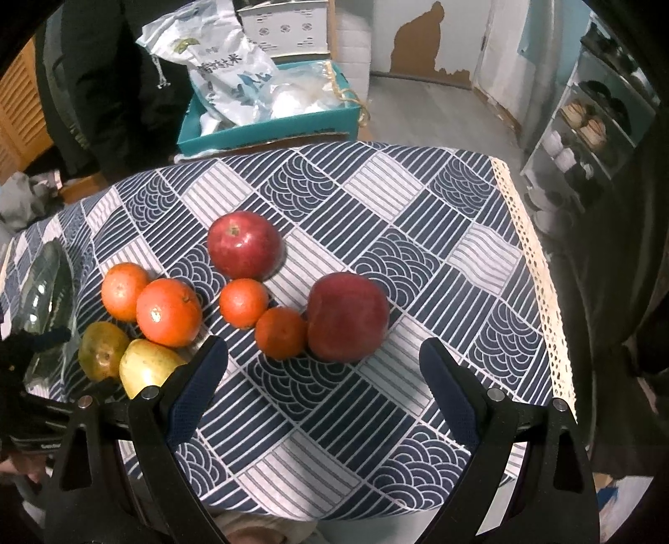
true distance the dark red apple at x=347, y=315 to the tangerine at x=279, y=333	5.9 cm
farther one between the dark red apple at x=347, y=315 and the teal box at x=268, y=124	The teal box
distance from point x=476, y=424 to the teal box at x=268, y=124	47.5 cm
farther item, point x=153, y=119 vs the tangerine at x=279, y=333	Point x=153, y=119
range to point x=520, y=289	21.8 cm
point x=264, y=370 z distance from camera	21.7 cm
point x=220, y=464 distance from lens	15.9 cm
